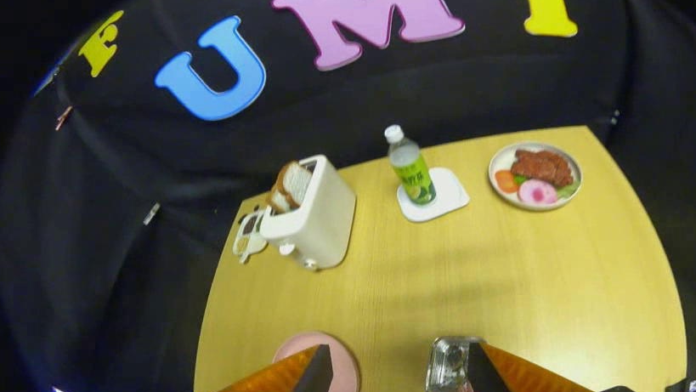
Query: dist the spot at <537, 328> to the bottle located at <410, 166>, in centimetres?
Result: 38.2cm.
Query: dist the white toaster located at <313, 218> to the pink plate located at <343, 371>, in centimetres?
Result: 32.8cm.
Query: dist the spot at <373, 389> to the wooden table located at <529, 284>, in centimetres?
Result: 33.7cm.
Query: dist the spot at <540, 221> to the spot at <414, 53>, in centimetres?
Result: 51.7cm.
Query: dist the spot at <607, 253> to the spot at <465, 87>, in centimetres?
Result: 54.9cm.
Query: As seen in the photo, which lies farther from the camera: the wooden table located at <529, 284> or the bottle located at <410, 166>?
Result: The bottle.
